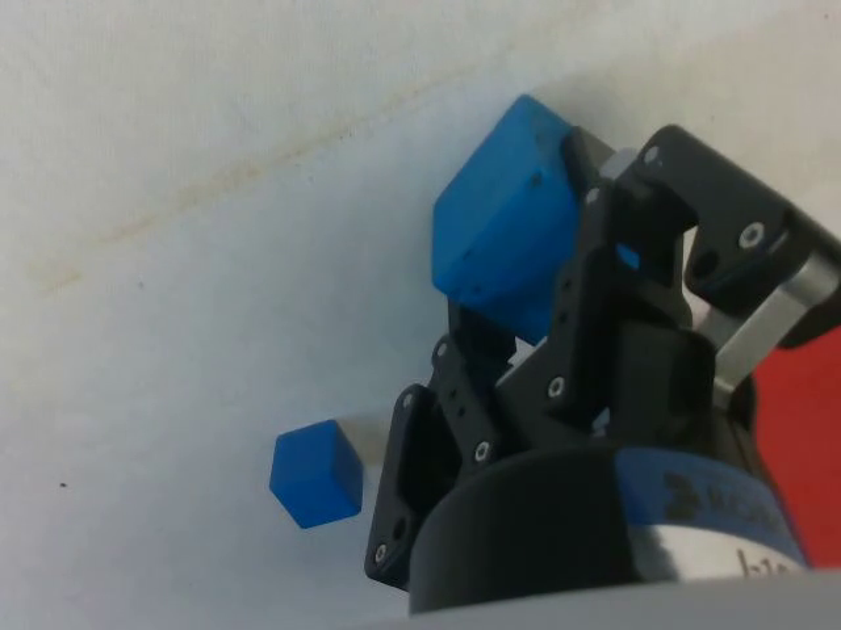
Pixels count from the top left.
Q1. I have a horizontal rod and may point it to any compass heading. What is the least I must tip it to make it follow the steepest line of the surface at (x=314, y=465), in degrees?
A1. 84

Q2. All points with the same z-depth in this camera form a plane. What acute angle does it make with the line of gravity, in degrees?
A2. 53

